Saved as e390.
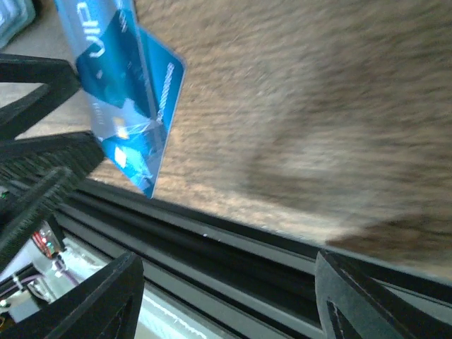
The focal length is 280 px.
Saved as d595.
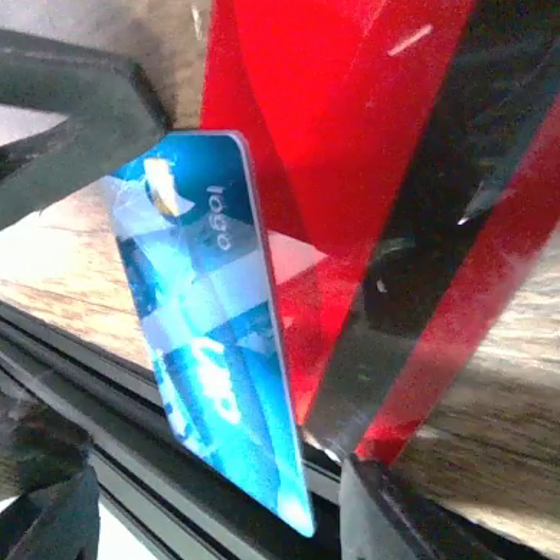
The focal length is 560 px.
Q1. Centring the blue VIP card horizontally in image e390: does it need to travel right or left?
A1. right

